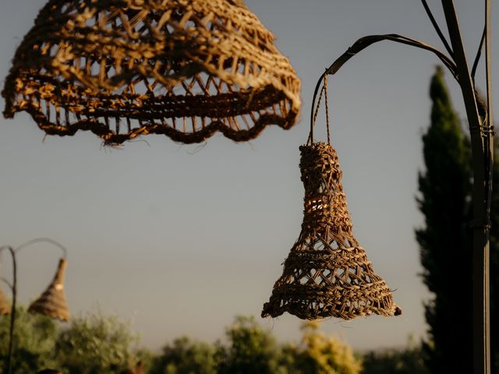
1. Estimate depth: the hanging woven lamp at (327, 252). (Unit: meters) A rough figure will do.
1.55
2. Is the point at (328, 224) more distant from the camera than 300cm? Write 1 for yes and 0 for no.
0
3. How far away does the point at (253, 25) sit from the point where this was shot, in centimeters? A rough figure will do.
140
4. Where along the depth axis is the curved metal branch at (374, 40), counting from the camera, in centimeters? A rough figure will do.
172
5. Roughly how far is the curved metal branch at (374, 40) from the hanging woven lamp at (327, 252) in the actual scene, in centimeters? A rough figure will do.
43
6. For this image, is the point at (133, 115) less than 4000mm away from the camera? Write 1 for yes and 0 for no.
1
